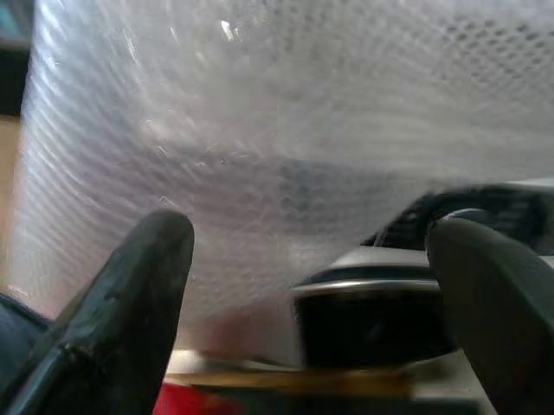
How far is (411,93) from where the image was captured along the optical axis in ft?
0.50

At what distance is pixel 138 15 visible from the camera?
0.11m

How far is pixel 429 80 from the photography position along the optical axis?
151 mm

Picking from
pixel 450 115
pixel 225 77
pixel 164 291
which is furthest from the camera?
pixel 450 115

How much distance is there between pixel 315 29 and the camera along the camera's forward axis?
121 mm

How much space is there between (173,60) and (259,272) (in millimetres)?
108

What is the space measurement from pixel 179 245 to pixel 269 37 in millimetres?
77

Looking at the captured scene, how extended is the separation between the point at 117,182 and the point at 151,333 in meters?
0.09

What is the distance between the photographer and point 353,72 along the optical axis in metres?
0.14

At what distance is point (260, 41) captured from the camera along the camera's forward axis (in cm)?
11.8

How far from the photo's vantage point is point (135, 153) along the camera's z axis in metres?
0.14

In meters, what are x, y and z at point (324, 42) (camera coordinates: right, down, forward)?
(0.016, -0.058, 0.125)

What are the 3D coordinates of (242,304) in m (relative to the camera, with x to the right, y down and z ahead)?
(-0.021, 0.056, 0.200)

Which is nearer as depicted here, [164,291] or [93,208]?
[164,291]

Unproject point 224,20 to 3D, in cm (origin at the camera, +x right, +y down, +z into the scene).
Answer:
(-1.7, -5.8, 11.1)

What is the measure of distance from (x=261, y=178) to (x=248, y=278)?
0.06 m

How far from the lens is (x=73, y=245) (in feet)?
0.56

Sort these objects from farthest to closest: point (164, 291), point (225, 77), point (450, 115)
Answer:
point (450, 115) → point (225, 77) → point (164, 291)

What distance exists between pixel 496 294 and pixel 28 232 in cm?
21.0

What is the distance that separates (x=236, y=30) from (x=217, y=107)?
26mm

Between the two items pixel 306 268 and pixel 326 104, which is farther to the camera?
pixel 306 268

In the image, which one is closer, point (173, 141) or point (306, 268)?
point (173, 141)

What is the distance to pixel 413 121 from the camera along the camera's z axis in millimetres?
161
